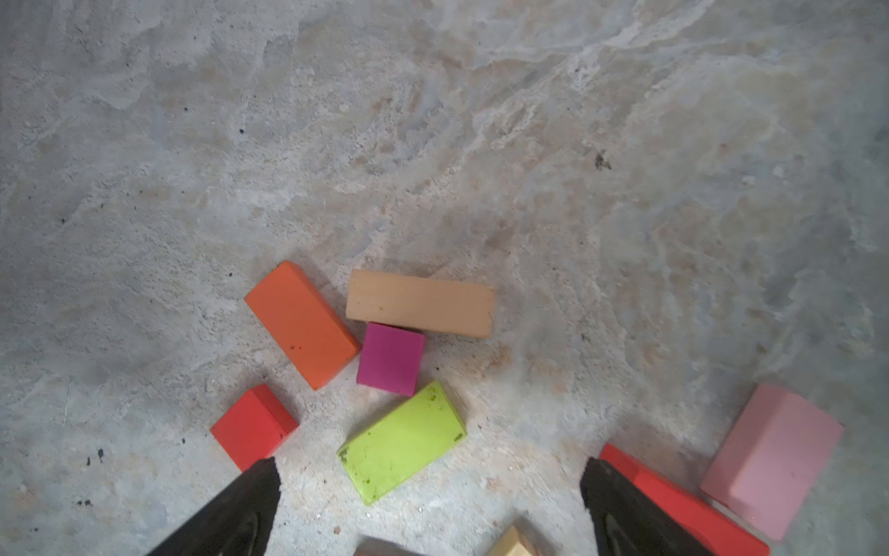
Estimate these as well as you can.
Under 2 inches from my fingertips to the small tan block at [396, 300]? Return a boolean.
False
Please find the distance between the magenta cube at [393, 346] and the gripper's fingertips. (Unit: inches)
Distance from the fingertips to the magenta cube at [393, 346]: 2.8 inches.
Does aligning the hand with the square block at [254, 427] involve moving right? Return a boolean.
False
How far forward must the end effector still travel before its fingertips draw even with the square block at [254, 427] in inches?
Moving straight along its axis, the tool tip reaches the level of the square block at [254, 427] after 2.1 inches.
From the camera, how far is the small ridged block at [409, 439] in inches?
The small ridged block at [409, 439] sits 6.1 inches from the camera.
